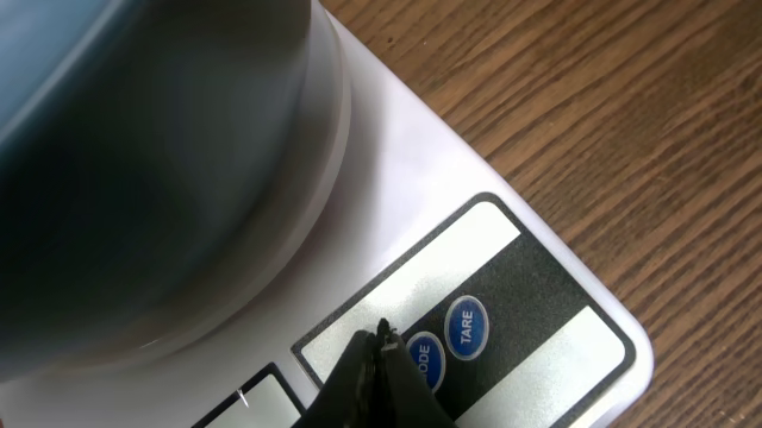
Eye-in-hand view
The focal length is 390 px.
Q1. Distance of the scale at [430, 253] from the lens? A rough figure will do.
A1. 4 in

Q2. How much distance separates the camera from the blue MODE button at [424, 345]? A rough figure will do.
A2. 4 in

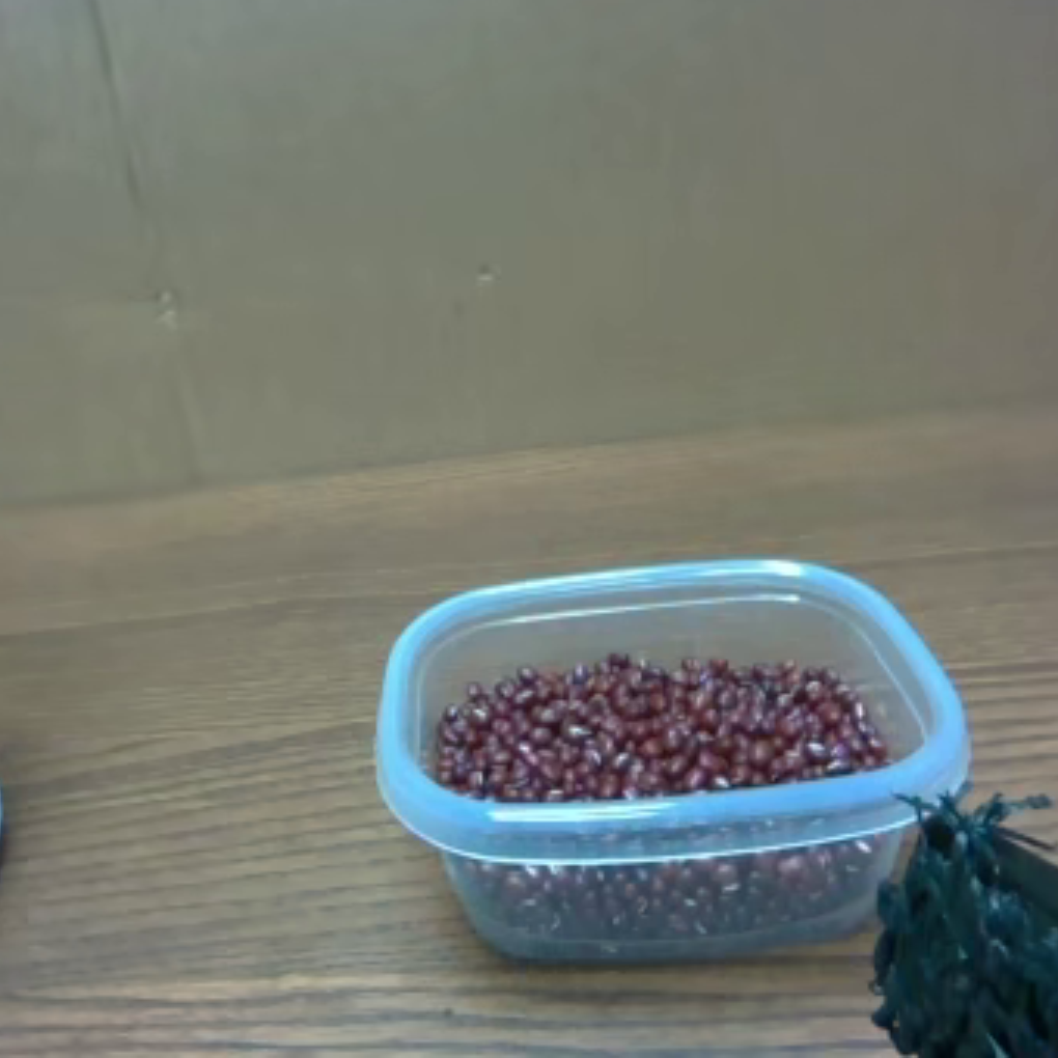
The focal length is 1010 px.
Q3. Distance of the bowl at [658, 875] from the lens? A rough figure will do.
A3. 10 in

